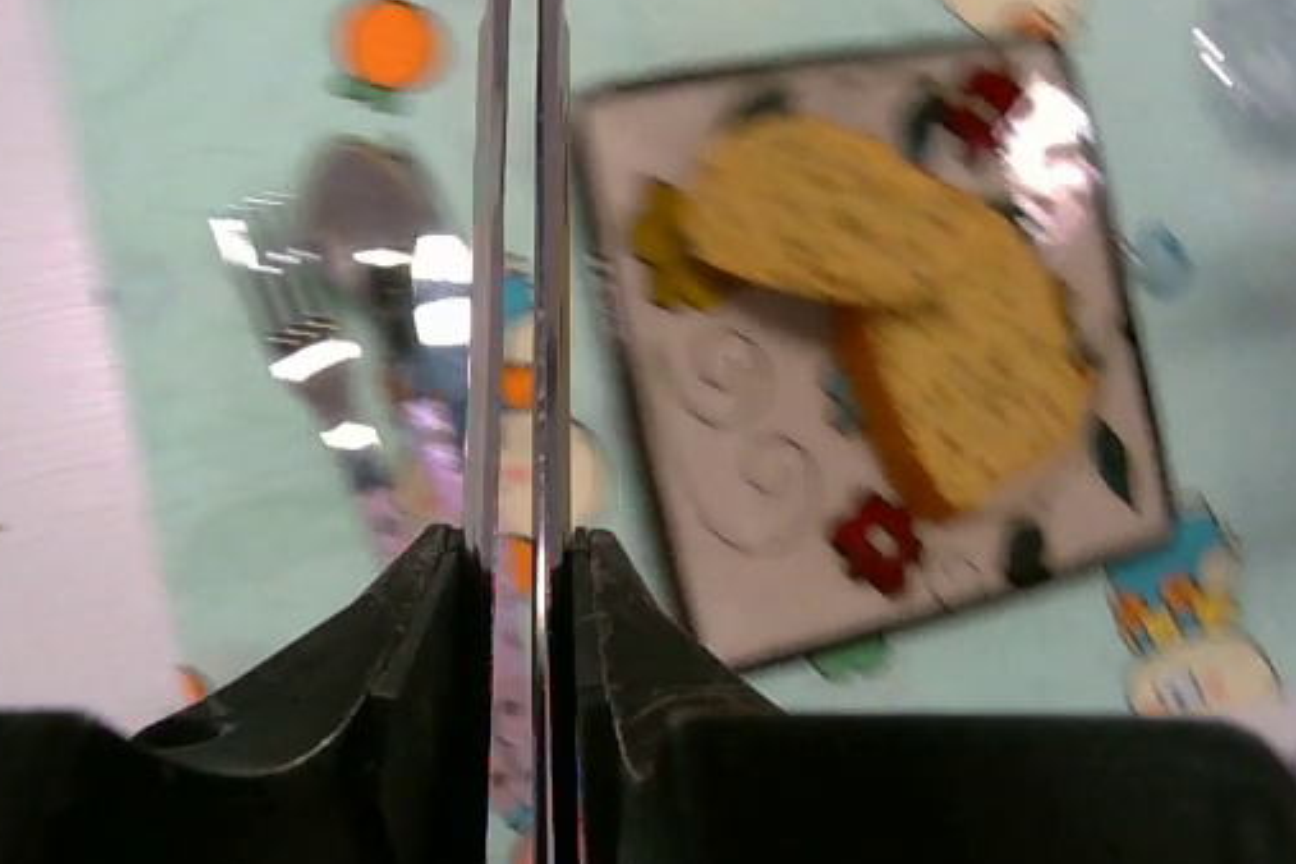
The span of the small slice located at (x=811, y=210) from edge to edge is 2.4 inches.
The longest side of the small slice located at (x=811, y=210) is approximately 4.0 inches.
